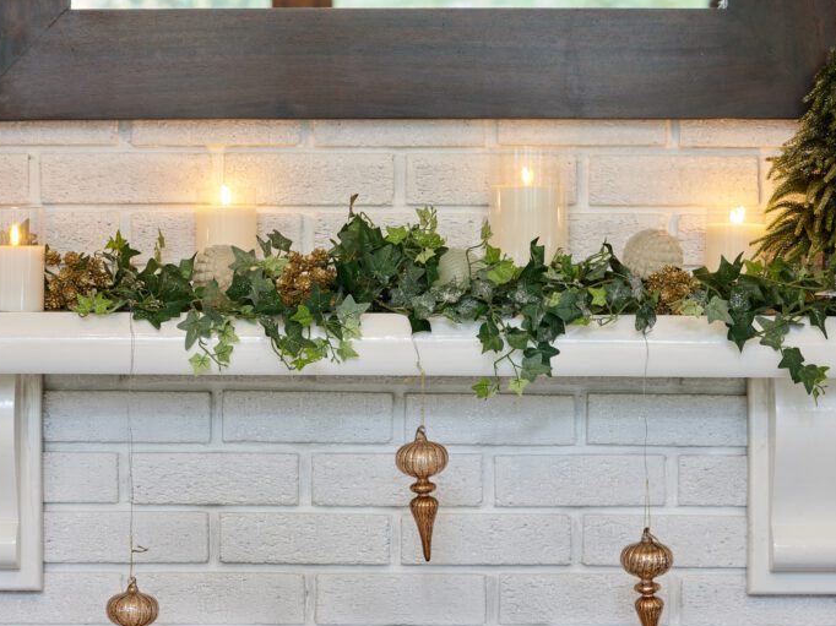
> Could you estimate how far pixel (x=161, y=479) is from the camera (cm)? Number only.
221.3
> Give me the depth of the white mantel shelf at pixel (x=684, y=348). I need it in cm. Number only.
199.5
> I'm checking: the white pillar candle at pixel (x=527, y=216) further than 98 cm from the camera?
Yes.
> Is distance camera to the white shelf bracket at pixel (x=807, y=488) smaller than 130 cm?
No.
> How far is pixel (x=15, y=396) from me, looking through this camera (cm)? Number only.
214.5
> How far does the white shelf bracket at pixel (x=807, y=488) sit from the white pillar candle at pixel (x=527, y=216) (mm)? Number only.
471
